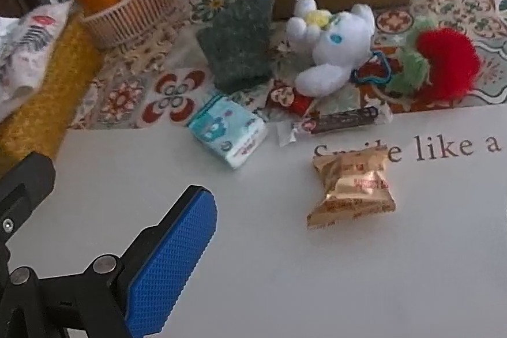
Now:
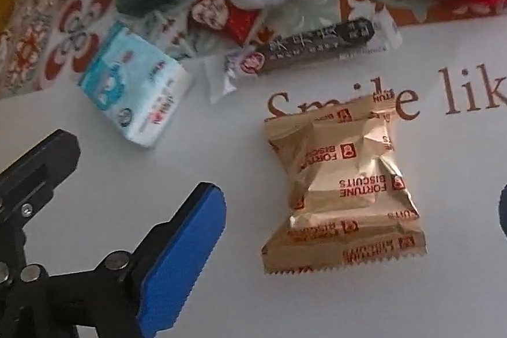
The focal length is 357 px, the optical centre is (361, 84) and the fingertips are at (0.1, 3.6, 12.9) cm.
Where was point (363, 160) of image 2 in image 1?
[367, 172]
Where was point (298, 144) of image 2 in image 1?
[330, 166]
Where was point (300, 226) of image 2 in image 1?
[331, 200]
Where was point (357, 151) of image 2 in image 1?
[364, 168]
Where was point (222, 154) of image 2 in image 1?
[284, 173]
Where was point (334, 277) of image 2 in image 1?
[348, 228]
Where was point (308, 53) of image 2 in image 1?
[341, 123]
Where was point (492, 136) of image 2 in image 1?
[443, 172]
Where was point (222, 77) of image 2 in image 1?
[289, 132]
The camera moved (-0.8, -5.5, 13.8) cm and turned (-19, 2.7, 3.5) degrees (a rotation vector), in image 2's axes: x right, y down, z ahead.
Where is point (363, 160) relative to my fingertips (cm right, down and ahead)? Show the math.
Match in image 1: (367, 172)
Lens distortion: small
Without the rotation = (367, 172) rotated by (19, -2.7, -3.5) degrees = (352, 52)
Disparity in y = 52 - 160 = -108 px
Pixels from centre = 52 - 84 = -32 px
Depth = (focal length * move down - pixels from centre * move ahead) / disparity = (357 * (-5.5) - (-32) * 13.8) / (-108) = (-1963.5 - (-441.6)) / (-108) = -1521.9 / (-108) = 14.1 cm
Right of the camera = (x - centre x) * depth / focal length = (363 - 361) * 14.1 / 357 = 0.1 cm
Down from the camera = (y - centre y) * depth / focal length = (160 - 84) * 14.1 / 357 = 3.0 cm
From the fingertips = (right, down, depth) - fingertips = (0.1, 3.0, 14.1) - (0.1, 3.6, 12.9) = (0.0, -0.6, 1.2) cm
Would closing now pinch that exact spot? maybe
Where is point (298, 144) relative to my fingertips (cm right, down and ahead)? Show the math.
Match in image 1: (330, 166)
Lens distortion: small
Without the rotation = (330, 166) rotated by (19, -2.7, -3.5) degrees = (315, 48)
Disparity in y = 48 - 144 = -96 px
Pixels from centre = 48 - 84 = -36 px
Depth = (focal length * move down - pixels from centre * move ahead) / disparity = (357 * (-5.5) - (-36) * 13.8) / (-96) = (-1963.5 - (-496.8)) / (-96) = -1466.7 / (-96) = 15.3 cm
Right of the camera = (x - centre x) * depth / focal length = (298 - 361) * 15.3 / 357 = -2.7 cm
Down from the camera = (y - centre y) * depth / focal length = (144 - 84) * 15.3 / 357 = 2.6 cm
From the fingertips = (right, down, depth) - fingertips = (-2.7, 2.6, 15.3) - (0.1, 3.6, 12.9) = (-2.8, -1.0, 2.4) cm
Would closing now pinch that exact spot? no
